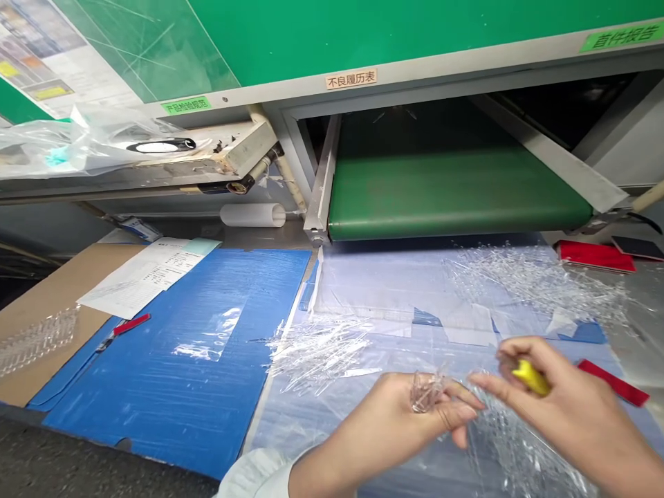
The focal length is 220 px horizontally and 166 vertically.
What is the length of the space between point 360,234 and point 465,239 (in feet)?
0.879

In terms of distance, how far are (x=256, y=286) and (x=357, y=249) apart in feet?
0.868

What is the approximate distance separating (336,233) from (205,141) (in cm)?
33.6

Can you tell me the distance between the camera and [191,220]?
0.742 metres

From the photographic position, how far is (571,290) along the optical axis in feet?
1.175

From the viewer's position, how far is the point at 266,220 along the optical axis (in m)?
0.618

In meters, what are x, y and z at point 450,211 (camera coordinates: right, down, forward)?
(0.211, -0.088, 0.384)

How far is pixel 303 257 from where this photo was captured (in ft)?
1.792

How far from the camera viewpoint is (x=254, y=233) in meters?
0.645

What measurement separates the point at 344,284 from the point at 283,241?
0.274 m

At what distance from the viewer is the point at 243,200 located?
26.98 inches

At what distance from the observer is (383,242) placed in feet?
1.730

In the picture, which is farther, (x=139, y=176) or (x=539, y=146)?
(x=539, y=146)

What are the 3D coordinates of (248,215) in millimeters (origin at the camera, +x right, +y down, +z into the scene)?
(-234, -126, 621)

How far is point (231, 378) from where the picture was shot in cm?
37.6

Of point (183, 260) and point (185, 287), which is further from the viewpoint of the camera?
point (183, 260)

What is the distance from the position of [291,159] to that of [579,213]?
0.547 meters

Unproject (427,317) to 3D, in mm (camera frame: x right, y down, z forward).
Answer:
(169, 160, 378)

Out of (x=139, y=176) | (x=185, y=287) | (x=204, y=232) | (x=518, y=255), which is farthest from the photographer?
(x=204, y=232)

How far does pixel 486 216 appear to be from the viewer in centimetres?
37.2

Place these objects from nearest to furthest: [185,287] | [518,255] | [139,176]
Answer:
[139,176] < [518,255] < [185,287]

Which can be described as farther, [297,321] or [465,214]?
[297,321]

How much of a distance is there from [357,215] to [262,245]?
0.336 meters
